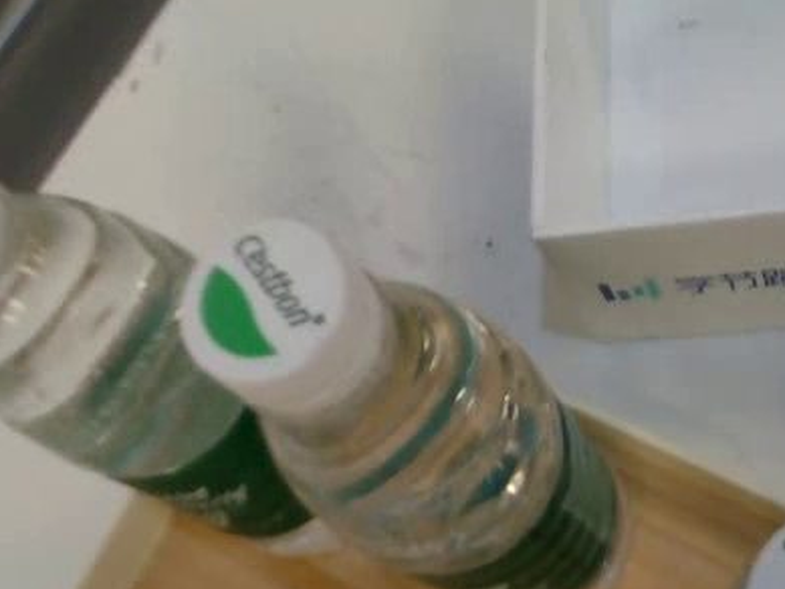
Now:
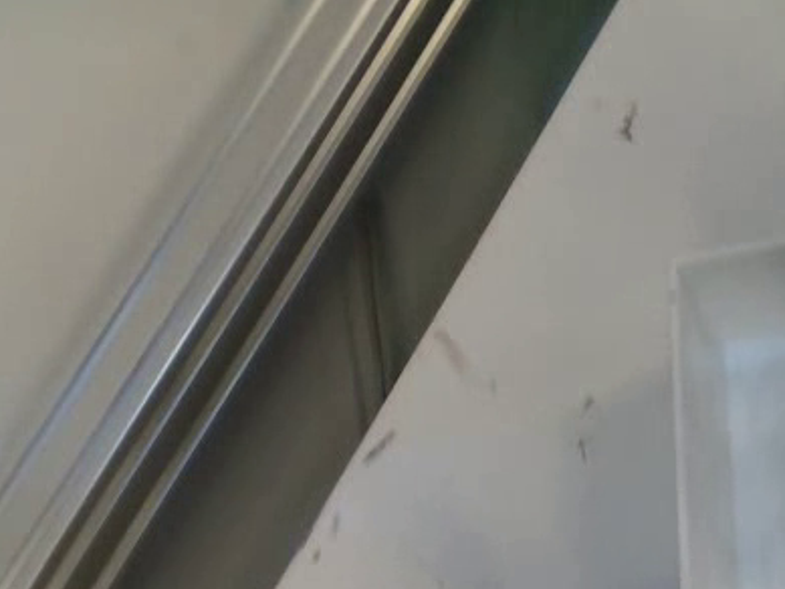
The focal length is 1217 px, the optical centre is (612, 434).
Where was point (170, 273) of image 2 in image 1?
out of view
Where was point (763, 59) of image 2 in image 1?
out of view
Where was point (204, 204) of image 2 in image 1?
out of view
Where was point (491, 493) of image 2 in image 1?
[338, 13]
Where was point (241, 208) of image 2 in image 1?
out of view
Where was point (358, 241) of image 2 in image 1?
out of view
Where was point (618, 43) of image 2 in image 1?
out of view
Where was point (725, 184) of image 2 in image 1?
out of view
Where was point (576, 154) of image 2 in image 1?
out of view
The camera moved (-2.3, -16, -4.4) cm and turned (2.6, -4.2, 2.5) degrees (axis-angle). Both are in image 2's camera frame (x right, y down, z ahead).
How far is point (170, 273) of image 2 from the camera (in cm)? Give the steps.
Match in image 1: out of view, so can't triangulate
Depth by eye ≈ 63.0 cm
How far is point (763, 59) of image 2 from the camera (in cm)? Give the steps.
Match in image 1: out of view, so can't triangulate
Depth by eye ≈ 54.7 cm
